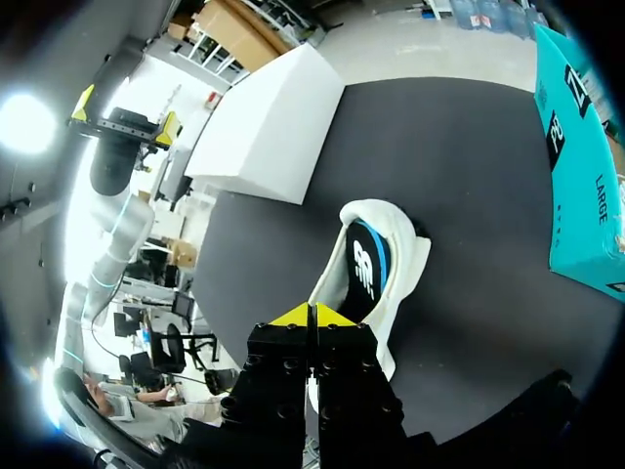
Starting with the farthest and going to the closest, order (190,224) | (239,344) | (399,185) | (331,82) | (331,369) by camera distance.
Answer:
1. (190,224)
2. (239,344)
3. (331,82)
4. (399,185)
5. (331,369)

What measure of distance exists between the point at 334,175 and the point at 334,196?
0.042 meters

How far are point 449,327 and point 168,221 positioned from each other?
385.5 cm

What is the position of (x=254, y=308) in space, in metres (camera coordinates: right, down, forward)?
(-0.124, 0.161, 0.396)

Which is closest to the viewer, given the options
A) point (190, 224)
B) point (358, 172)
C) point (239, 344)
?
point (358, 172)

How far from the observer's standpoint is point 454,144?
0.228 meters

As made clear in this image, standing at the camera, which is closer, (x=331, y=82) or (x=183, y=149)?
(x=331, y=82)

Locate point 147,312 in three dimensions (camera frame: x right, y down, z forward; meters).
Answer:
(-1.772, 0.871, 1.548)

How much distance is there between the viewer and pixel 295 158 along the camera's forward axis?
1.110 feet

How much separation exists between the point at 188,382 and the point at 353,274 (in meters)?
3.612

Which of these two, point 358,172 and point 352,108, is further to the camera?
point 352,108

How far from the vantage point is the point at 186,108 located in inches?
130.07

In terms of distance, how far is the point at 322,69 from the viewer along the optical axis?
0.323 meters

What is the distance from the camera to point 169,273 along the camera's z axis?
1952 mm

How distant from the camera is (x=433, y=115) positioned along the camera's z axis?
0.255m

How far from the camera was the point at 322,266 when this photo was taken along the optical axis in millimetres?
321

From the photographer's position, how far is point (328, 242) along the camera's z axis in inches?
12.77

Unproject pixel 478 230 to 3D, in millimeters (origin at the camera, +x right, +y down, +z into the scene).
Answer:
(199, -1, 193)

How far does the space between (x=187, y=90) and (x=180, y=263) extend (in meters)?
3.796

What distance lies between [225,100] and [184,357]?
2312 mm

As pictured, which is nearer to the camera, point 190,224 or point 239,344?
point 239,344

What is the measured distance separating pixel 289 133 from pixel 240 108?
5.93 inches

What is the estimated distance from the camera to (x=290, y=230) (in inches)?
15.03
